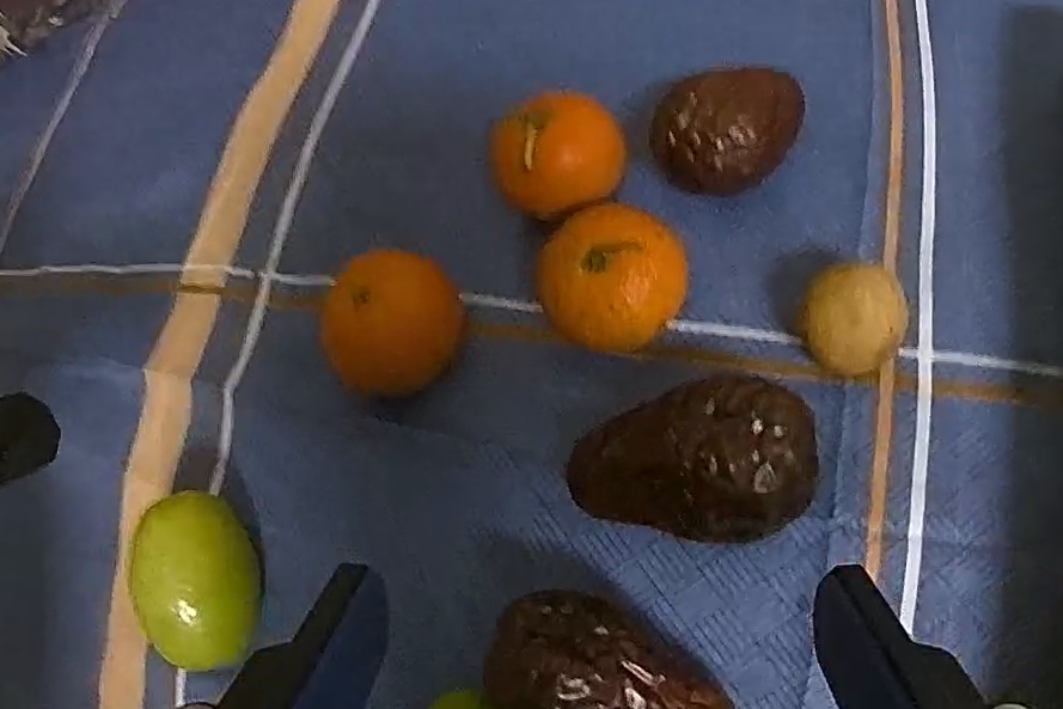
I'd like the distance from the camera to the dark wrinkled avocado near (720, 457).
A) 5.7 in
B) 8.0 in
A
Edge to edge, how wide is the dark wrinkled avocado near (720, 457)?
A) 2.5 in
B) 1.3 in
B
